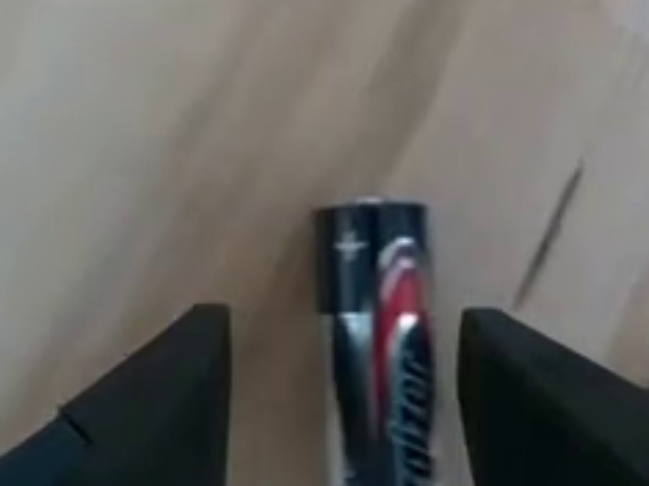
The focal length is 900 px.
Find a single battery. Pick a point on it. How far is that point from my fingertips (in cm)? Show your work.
Where the fingertips would meet: at (351, 355), depth: about 11.0 cm
Single battery: at (382, 418), depth: about 10.2 cm
Ahead = object depth - fingertip depth = 10.2 - 11.0 = -0.8 cm
Right of the fingertips: about 0.3 cm
Down from the fingertips: about 0.6 cm
Distance = sqrt(ahead^2 + right^2 + down^2) = sqrt((-0.8)^2 + 0.3^2 + 0.6^2) = 1.0 cm
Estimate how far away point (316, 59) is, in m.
0.118
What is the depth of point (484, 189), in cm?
11.7
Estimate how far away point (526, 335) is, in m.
0.096
